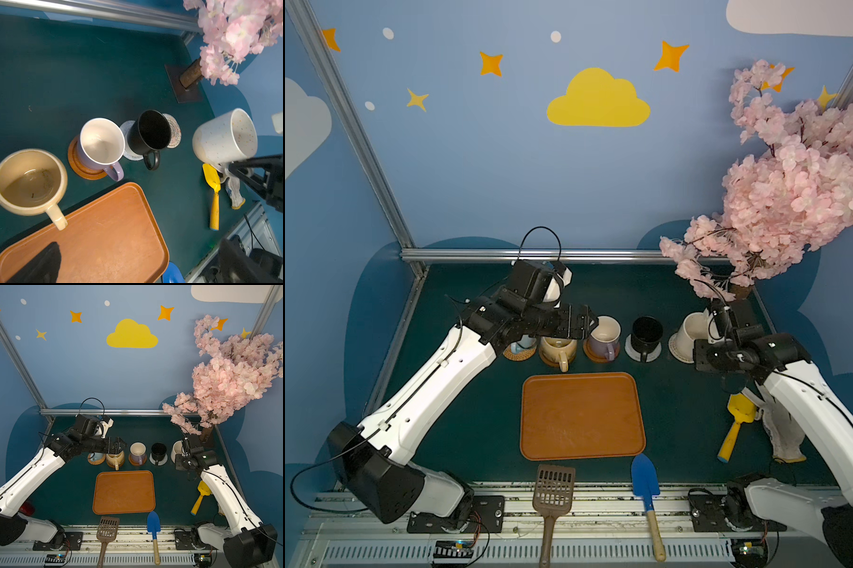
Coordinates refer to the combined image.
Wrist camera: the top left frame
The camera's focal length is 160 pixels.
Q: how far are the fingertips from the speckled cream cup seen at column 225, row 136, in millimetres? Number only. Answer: 248
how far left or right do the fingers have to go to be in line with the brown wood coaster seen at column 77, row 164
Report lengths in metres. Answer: left: 0.135
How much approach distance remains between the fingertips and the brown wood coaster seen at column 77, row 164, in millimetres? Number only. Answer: 228
